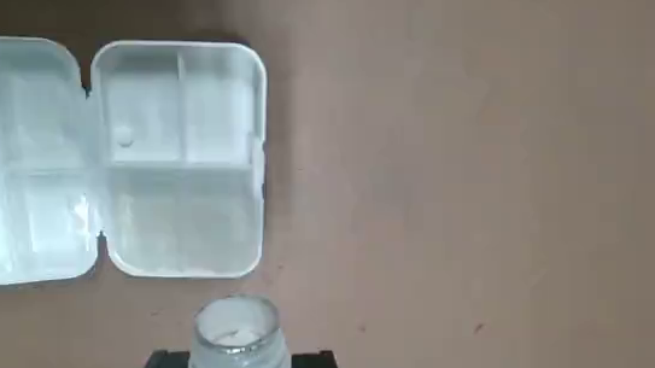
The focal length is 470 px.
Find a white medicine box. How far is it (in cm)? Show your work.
Position in the image: (16, 167)
Opposite edges: (70, 276), (74, 59)
Apparent span = √((74 − 70)² + (276 − 59)²) = 217 px
Real span ≈ 10.1 cm
Distance = focal length × real span ÷ apparent span = 470 × 10.1 ÷ 217 = 21.9 cm
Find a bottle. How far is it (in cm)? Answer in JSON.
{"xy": [240, 357], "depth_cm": 11.4}
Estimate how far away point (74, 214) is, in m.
0.220
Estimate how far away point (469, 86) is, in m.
0.240
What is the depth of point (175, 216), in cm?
22.4
